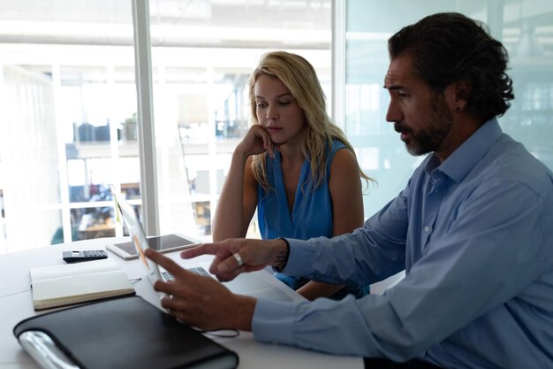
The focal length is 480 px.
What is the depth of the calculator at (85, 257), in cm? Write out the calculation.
Edge pixels: (62, 257), (107, 254)
Real span ≈ 14.5 cm
Apparent span = √((107 - 62)² + (257 - 254)²) = 45 px
Distance = focal length × real span / apparent span = 480 × 14.5 / 45 = 154.7 cm
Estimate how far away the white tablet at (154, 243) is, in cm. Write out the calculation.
Edge pixels: (106, 247), (199, 242)
Real span ≈ 32.5 cm
Apparent span = √((199 - 106)² + (247 - 242)²) = 93 px
Distance = focal length × real span / apparent span = 480 × 32.5 / 93 = 167.7 cm
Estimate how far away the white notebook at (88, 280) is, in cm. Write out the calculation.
Edge pixels: (31, 291), (126, 274)
Real span ≈ 24.8 cm
Apparent span = √((126 - 31)² + (291 - 274)²) = 97 px
Distance = focal length × real span / apparent span = 480 × 24.8 / 97 = 122.7 cm
